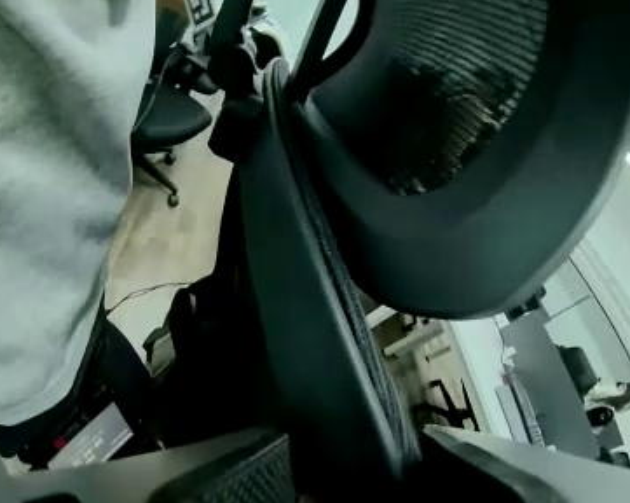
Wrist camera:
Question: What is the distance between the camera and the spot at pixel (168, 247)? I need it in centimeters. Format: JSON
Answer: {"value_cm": 119.4}

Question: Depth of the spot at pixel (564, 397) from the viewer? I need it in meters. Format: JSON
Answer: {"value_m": 0.786}

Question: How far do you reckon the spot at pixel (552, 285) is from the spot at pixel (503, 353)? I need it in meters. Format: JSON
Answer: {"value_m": 3.544}

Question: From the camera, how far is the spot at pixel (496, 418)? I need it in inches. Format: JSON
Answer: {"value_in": 25.3}

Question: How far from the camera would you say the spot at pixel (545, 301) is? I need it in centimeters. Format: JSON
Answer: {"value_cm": 323.6}

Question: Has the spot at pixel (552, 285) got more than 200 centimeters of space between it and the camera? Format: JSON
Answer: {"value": true}

